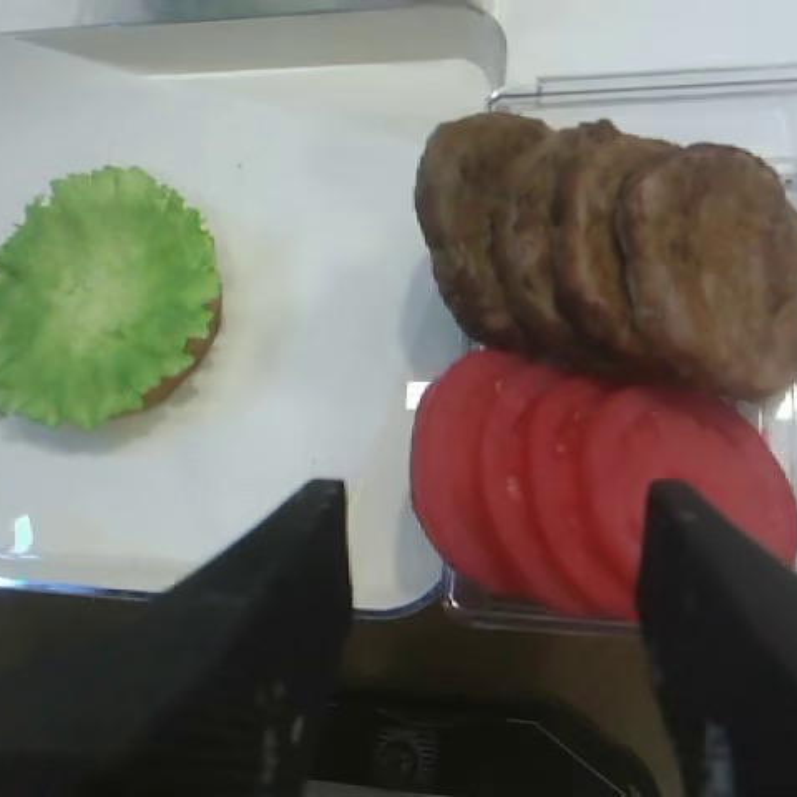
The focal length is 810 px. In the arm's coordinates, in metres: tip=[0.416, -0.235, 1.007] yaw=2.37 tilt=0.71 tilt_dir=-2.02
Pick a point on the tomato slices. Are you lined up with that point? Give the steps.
Tomato slices: at (601, 500)
Going straight down, the gripper lands at: (607, 579)
Error right in the image ≈ -0.001 m
Error up in the image ≈ 0.024 m
Image right, in the arm's axes = (cos(yaw), sin(yaw)) = (cos(2.37), sin(2.37)) = (-0.717, 0.697)
Image up, in the arm's axes = (-sin(yaw), cos(yaw)) = (-0.697, -0.717)
Move = error right × image right + error up × image up = -0.001 × (-0.717, 0.697) + 0.024 × (-0.697, -0.717) = (-0.016, -0.018) m
Goal = tip + move = (0.416, -0.235) + (-0.016, -0.018) = (0.400, -0.253) m
Length of the move = √((-0.016)² + (-0.018)²) = 0.024 m
Lined up (within 0.02 m)? 0.024 ≥ 0.02, so no
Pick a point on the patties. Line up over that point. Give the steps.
Patties: at (633, 254)
Going straight down, the gripper lands at: (607, 579)
Error right in the image ≈ 0.013 m
Error up in the image ≈ 0.100 m
Image right, in the arm's axes = (cos(yaw), sin(yaw)) = (cos(2.37), sin(2.37)) = (-0.717, 0.697)
Image up, in the arm's axes = (-sin(yaw), cos(yaw)) = (-0.697, -0.717)
Move = error right × image right + error up × image up = 0.013 × (-0.717, 0.697) + 0.100 × (-0.697, -0.717) = (-0.079, -0.063) m
Goal = tip + move = (0.416, -0.235) + (-0.079, -0.063) = (0.337, -0.298) m
Length of the move = √((-0.079)² + (-0.063)²) = 0.101 m
Lined up before moving (within 0.02 m)? 0.101 ≥ 0.02, so no
